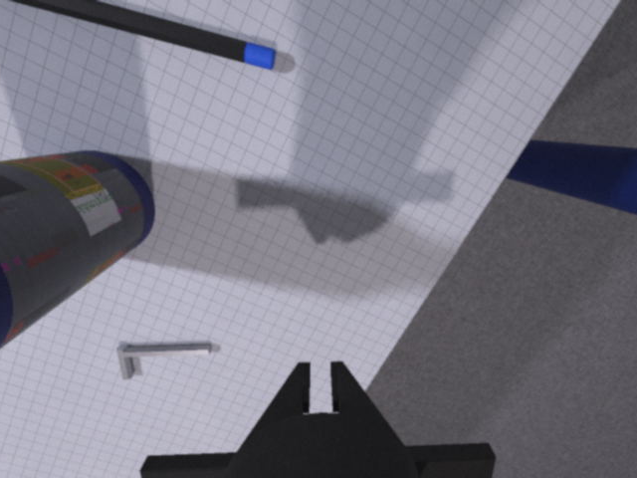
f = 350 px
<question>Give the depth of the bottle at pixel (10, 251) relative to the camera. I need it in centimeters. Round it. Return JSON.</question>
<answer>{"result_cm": 11}</answer>
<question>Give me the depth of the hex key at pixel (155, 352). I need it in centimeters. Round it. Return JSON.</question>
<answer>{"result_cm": 23}</answer>
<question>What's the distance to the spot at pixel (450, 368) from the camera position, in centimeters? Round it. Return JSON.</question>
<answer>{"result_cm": 128}</answer>
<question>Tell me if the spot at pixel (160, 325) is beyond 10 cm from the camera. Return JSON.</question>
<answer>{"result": true}</answer>
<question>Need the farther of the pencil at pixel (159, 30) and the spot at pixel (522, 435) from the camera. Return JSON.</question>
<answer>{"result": "spot at pixel (522, 435)"}</answer>
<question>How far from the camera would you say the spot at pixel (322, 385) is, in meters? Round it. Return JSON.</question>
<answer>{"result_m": 0.25}</answer>
